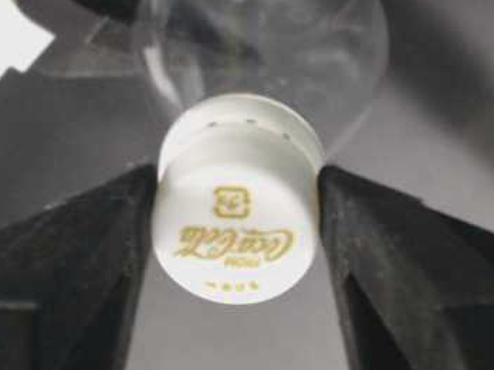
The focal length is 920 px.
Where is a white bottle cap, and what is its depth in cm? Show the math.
Location: (233, 230)
Edges: (231, 302), (243, 94)
Apparent size = sqrt((243 - 231)^2 + (302 - 94)^2) = 208 px
Real size ≈ 4.0 cm
Distance = focal length * real size / apparent size = 920 * 4.0 / 208 = 17.7 cm
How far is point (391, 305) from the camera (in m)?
0.112
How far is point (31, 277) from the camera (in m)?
0.098
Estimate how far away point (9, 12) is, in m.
0.259
